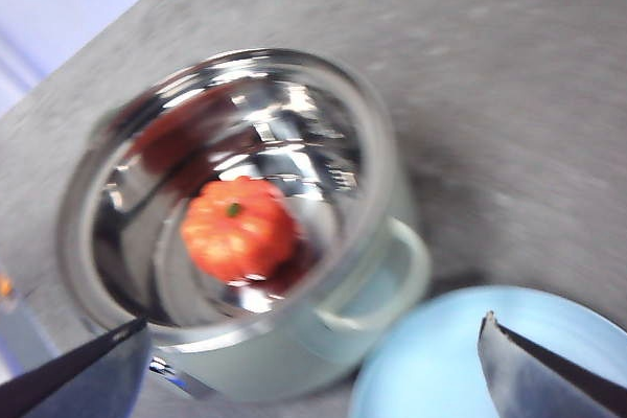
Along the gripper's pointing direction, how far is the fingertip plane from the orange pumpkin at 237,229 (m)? 0.186
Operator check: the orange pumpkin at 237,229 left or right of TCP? left
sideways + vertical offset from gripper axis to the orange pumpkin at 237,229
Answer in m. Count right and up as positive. -0.053, -0.038
